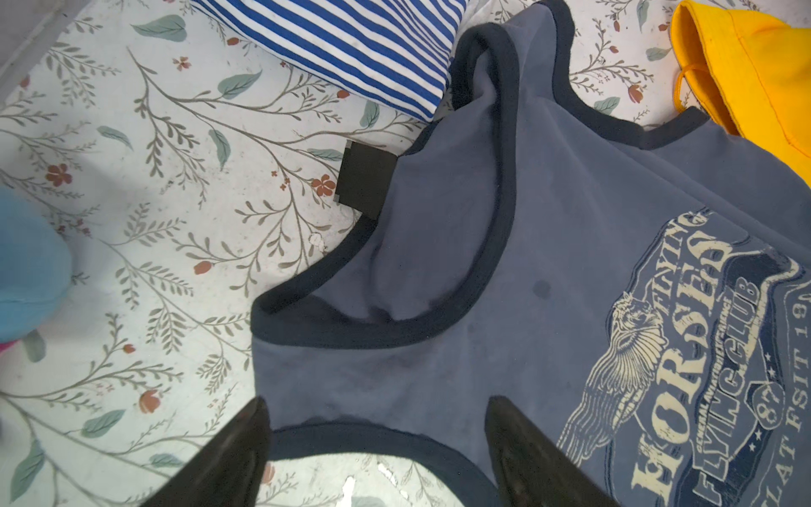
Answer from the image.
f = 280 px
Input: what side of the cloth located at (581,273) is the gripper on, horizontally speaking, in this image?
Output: left
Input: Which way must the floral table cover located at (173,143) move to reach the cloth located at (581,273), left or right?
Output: right
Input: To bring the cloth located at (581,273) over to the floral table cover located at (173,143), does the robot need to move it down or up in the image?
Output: up
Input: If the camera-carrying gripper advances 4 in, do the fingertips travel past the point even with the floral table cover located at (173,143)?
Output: no
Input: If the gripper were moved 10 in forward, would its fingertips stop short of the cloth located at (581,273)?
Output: no
